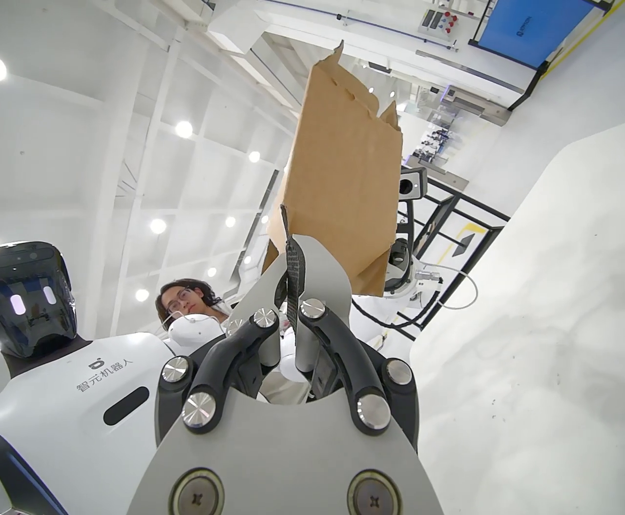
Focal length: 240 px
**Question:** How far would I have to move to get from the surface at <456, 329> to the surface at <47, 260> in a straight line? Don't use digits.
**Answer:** eighty-four centimetres

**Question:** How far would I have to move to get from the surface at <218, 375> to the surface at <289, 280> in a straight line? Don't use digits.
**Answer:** six centimetres

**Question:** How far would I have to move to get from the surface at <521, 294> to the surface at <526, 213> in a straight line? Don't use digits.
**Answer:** twenty-one centimetres

